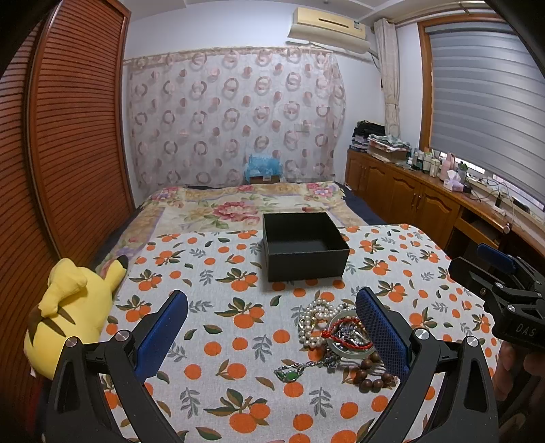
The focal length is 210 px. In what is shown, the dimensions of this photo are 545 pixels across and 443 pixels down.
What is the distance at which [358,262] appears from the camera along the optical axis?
0.368 meters

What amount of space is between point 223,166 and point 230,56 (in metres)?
1.200

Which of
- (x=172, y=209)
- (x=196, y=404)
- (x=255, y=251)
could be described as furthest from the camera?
(x=172, y=209)

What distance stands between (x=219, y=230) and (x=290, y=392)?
0.887 meters

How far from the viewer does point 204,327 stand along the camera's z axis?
24.8 centimetres

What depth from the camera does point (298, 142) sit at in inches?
81.69

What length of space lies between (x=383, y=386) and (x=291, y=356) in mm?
122

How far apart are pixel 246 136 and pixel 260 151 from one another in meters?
0.221

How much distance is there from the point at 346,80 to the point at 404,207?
1.524 metres

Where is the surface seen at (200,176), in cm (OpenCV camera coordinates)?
(-75.8, -58.9, 207.4)

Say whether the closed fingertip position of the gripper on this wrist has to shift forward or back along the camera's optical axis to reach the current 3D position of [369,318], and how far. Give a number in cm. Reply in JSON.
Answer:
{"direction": "back", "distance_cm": 3.9}

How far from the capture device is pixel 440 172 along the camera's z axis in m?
1.285

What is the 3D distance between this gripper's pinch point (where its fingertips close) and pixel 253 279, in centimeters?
20.7

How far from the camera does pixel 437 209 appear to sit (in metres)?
1.111

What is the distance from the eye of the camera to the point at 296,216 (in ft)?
1.342

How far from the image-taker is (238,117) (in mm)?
1860

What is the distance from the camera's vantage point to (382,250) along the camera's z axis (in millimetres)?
398

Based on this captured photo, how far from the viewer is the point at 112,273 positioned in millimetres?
542

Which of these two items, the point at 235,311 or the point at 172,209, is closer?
the point at 235,311

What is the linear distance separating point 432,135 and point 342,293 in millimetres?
2089

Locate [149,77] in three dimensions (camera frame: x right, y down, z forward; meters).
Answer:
(-1.237, -1.553, 1.404)

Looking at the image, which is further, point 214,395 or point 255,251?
point 255,251

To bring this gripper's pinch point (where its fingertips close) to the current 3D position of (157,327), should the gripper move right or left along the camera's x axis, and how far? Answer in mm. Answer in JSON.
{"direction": "left", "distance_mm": 49}

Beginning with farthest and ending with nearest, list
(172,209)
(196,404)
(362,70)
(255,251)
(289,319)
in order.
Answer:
(362,70) → (172,209) → (255,251) → (289,319) → (196,404)

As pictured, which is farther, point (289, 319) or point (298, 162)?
point (298, 162)

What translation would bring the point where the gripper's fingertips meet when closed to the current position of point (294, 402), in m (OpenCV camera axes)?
(0.024, 0.144, 0.035)

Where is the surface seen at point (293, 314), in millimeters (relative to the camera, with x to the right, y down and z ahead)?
(29, 114, 274)
